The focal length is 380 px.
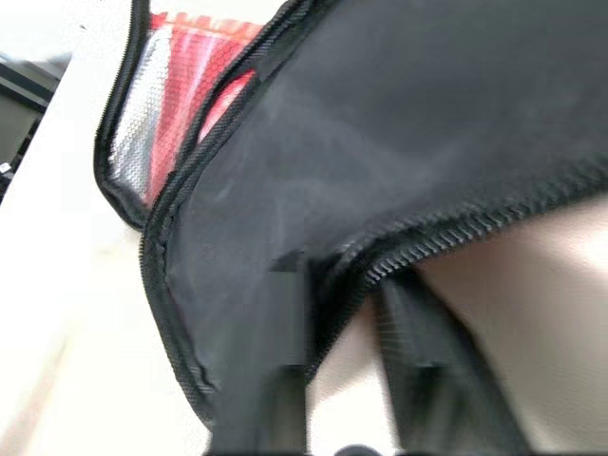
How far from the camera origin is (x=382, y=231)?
77mm

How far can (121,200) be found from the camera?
0.714ft

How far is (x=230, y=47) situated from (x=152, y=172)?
0.266 ft

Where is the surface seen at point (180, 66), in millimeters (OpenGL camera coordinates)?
(-68, 93, -213)

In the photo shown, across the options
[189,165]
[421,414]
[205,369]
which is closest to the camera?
[421,414]

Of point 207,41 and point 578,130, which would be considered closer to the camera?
point 578,130

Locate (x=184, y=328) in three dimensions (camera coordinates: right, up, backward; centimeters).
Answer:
(-4.2, -3.7, -13.9)

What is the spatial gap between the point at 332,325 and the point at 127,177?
7.32 inches

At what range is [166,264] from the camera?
16.1 cm

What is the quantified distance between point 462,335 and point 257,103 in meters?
0.126

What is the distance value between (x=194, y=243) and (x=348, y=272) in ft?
0.311

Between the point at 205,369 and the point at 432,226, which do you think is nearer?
the point at 432,226

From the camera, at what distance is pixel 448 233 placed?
7.3 centimetres

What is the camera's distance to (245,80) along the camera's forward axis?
0.169 m

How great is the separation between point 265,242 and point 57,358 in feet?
0.598

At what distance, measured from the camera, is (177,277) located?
0.153 metres

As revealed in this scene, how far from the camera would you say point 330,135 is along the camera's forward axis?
123mm

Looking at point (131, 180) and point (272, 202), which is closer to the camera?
point (272, 202)

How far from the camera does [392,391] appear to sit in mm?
72

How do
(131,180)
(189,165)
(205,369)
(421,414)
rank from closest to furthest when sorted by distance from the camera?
1. (421,414)
2. (205,369)
3. (189,165)
4. (131,180)

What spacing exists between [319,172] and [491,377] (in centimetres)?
7.6

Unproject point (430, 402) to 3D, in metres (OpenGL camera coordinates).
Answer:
(0.023, -0.030, -0.065)

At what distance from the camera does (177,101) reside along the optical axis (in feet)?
0.696
